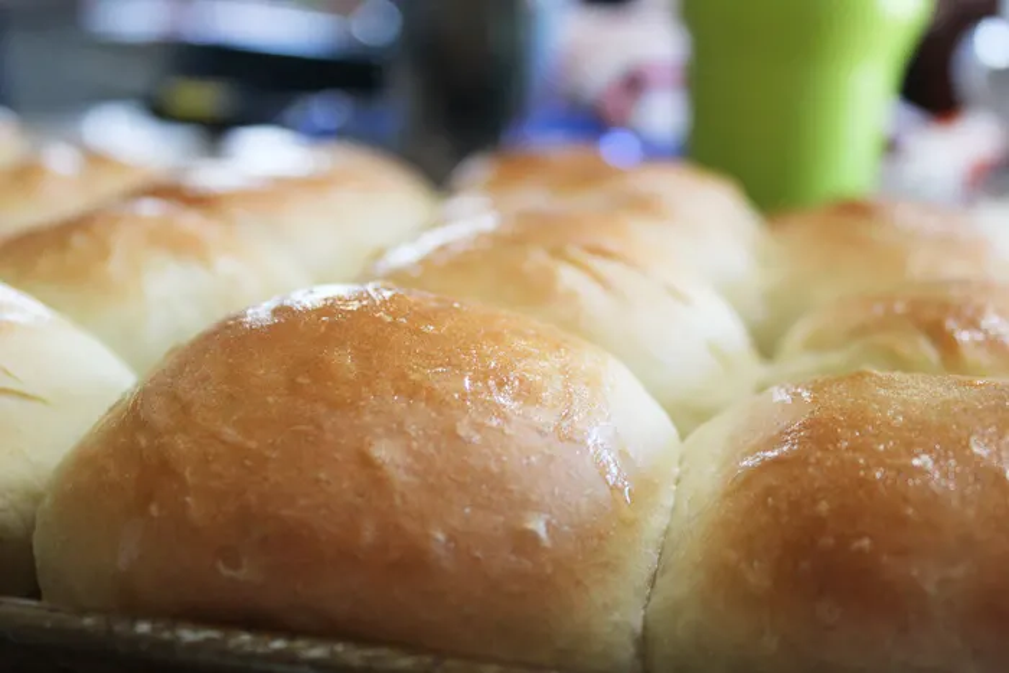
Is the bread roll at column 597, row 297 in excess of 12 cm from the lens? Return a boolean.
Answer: True
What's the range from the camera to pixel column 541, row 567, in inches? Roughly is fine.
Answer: 7 in
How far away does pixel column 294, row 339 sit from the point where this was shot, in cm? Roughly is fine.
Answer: 20 cm
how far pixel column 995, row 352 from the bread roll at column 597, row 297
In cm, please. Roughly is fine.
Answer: 6 cm
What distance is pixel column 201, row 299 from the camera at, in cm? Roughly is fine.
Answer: 26 cm
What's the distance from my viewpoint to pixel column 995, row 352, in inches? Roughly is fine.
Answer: 9 in
